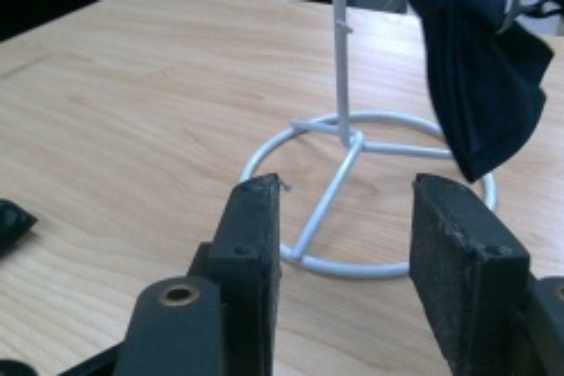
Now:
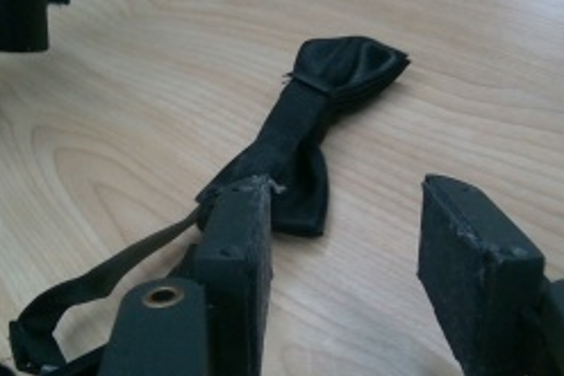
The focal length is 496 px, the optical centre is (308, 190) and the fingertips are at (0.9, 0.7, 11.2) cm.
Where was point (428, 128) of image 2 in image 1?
[38, 275]
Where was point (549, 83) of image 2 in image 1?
[141, 231]
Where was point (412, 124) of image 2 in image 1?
[29, 271]
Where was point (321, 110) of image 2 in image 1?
out of view
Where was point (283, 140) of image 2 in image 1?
out of view
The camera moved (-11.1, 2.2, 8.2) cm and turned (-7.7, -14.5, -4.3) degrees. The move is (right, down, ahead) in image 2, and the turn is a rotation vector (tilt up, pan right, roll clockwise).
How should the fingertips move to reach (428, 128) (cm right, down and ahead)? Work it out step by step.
Same point in image 1: (38, 275)
Lens distortion: small
Without the rotation = (38, 275) rotated by (7.7, 14.5, 4.3) degrees = (183, 189)
Shift in x = 183 - 428 = -245 px
Pixels from centre = 183 - 308 = -125 px
Depth = (focal length * move right - pixels from centre * move ahead) / shift = (496 * (-11.1) - (-125) * 8.2) / (-245) = (-5505.6 - (-1025)) / (-245) = -4480.6 / (-245) = 18.3 cm
Right of the camera = (x - centre x) * depth / focal length = (428 - 308) * 18.3 / 496 = 4.4 cm
Down from the camera = (y - centre y) * depth / focal length = (128 - 190) * 18.3 / 496 = -2.3 cm
Offset = (right, down, depth) - fingertips = (4.4, -2.3, 18.3) - (0.9, 0.7, 11.2) = (3.5, -3.0, 7.1) cm
Between the fingers? no
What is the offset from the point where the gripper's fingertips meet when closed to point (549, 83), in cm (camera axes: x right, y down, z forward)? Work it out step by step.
Same point in image 1: (141, 231)
Lens distortion: small
Without the rotation = (141, 231) rotated by (7.7, 14.5, 4.3) degrees = (273, 156)
Shift in x = 273 - 549 = -276 px
Pixels from centre = 273 - 308 = -35 px
Depth = (focal length * move right - pixels from centre * move ahead) / shift = (496 * (-11.1) - (-35) * 8.2) / (-276) = (-5505.6 - (-287)) / (-276) = -5218.6 / (-276) = 18.9 cm
Right of the camera = (x - centre x) * depth / focal length = (549 - 308) * 18.9 / 496 = 9.2 cm
Down from the camera = (y - centre y) * depth / focal length = (83 - 190) * 18.9 / 496 = -4.1 cm
Offset = (right, down, depth) - fingertips = (9.2, -4.1, 18.9) - (0.9, 0.7, 11.2) = (8.3, -4.8, 7.7) cm
Between the fingers? no
